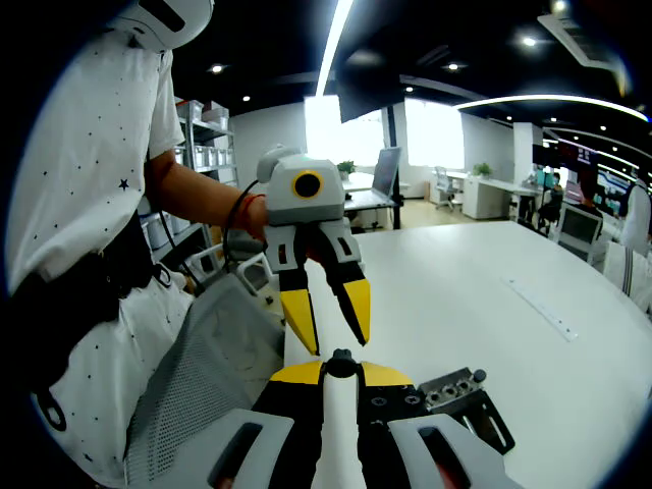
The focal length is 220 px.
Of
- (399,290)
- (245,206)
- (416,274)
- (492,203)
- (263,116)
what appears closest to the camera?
(245,206)

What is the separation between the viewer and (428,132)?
416.1 cm

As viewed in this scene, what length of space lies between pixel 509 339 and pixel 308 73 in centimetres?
419.1

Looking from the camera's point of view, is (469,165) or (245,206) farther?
(469,165)

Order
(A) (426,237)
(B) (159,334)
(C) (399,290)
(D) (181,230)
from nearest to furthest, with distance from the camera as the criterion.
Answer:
1. (B) (159,334)
2. (C) (399,290)
3. (A) (426,237)
4. (D) (181,230)

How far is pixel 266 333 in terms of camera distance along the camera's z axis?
37.6cm

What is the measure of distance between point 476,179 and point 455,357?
13.283 feet

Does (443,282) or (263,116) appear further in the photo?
(263,116)

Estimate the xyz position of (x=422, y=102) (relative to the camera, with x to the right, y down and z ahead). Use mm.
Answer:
(2060, -3747, 3857)

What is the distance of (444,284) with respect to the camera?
0.504 meters

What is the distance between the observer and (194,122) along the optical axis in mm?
1503

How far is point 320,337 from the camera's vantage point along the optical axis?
1.273 ft

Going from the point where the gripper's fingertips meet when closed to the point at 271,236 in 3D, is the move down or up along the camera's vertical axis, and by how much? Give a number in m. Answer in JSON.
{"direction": "up", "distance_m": 0.083}

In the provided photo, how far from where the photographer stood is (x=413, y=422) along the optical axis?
0.050m

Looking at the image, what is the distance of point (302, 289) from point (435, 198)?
492.8 cm

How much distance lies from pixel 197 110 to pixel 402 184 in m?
2.452

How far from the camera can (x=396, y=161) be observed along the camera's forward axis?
0.845m

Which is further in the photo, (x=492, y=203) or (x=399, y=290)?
(x=492, y=203)

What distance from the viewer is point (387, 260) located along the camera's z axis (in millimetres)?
647

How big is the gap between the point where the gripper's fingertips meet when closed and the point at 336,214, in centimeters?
14.2

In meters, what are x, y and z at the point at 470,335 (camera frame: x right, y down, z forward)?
(0.259, 0.148, 0.341)

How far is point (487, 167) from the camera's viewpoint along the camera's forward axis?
3.322m

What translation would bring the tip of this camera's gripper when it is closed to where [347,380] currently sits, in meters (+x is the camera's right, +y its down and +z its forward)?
(0.015, 0.126, 0.172)

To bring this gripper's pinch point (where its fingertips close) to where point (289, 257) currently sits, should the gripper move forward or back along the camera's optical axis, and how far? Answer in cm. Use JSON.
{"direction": "forward", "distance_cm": 6.1}

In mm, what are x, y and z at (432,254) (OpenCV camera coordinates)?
(316, -17, 660)

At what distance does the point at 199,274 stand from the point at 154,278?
1.646 m

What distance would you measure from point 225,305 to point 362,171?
4544 mm
